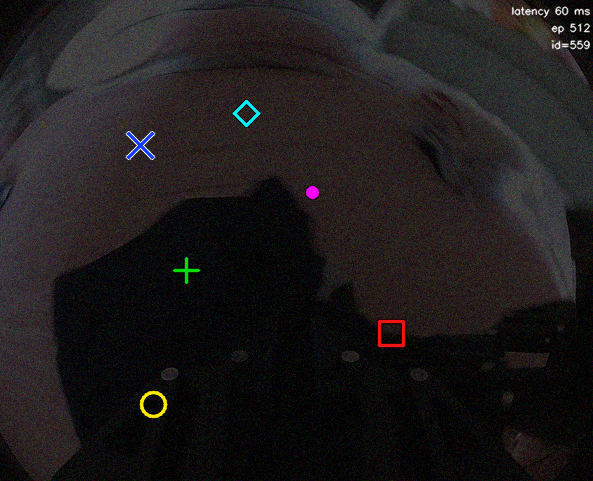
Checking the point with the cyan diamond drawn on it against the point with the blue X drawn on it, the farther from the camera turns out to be the point with the cyan diamond drawn on it.
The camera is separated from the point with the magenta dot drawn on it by 8 inches.
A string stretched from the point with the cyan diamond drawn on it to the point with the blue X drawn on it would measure 6 inches.
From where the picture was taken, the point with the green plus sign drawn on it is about 5 inches away.
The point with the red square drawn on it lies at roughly 5 inches from the camera.
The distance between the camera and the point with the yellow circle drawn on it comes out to 2 inches.
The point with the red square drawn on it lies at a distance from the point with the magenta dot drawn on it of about 5 inches.
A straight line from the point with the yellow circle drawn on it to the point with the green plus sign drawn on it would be 4 inches long.
